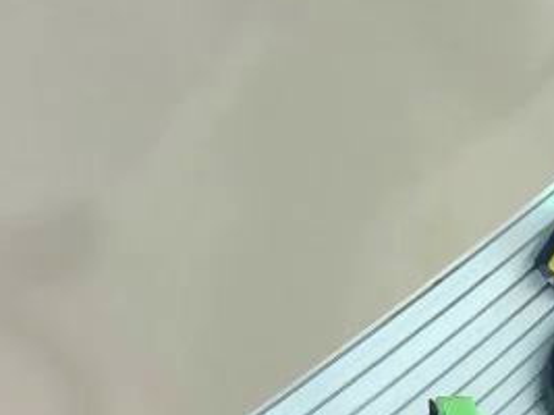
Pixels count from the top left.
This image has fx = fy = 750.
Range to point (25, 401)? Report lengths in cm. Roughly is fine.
39 cm

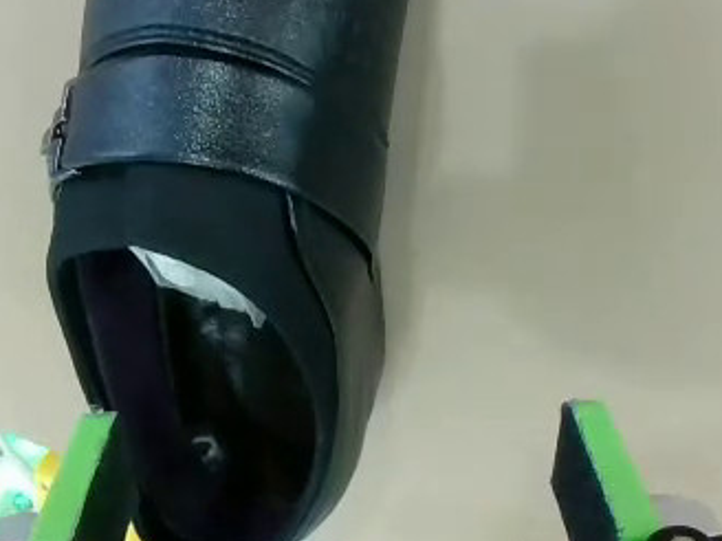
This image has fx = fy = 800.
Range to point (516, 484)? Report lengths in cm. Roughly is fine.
27 cm

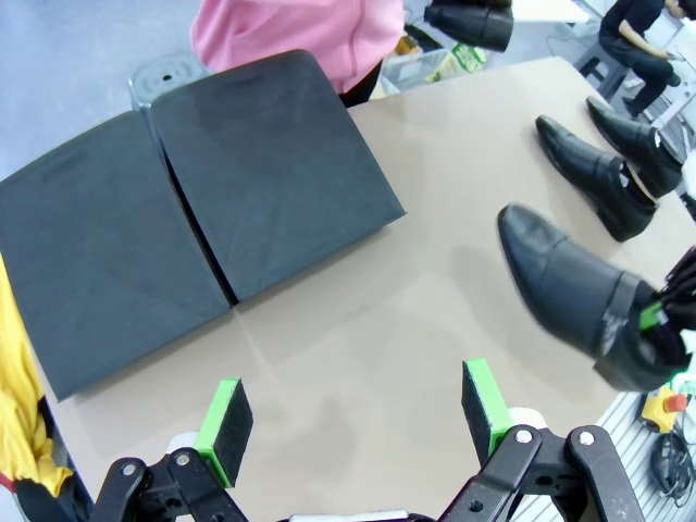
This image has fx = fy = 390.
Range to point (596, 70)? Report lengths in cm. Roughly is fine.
211 cm

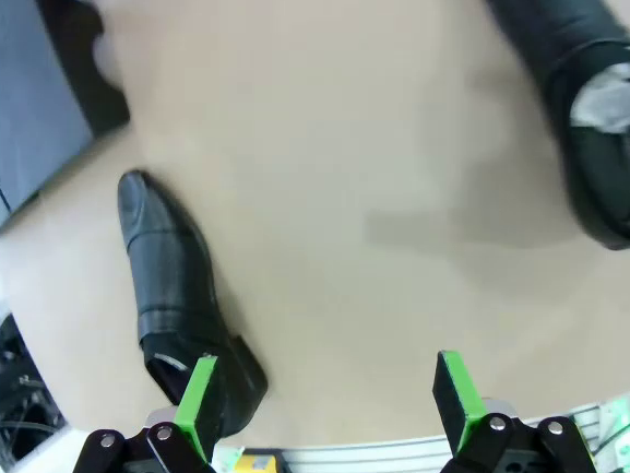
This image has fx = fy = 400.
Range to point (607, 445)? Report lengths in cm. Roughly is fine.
38 cm

